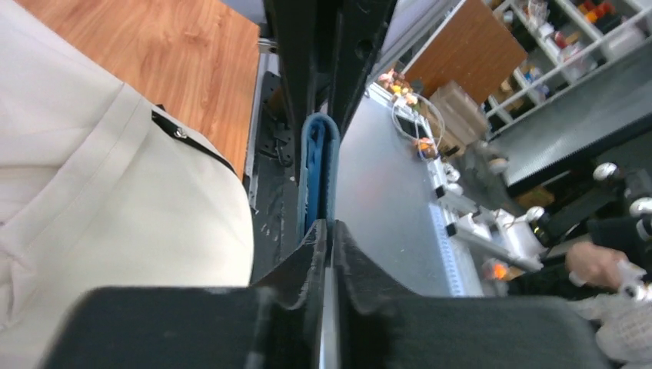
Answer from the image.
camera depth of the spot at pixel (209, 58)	1.8 feet
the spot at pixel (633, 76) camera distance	11.2 feet
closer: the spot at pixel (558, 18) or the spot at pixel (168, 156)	the spot at pixel (168, 156)
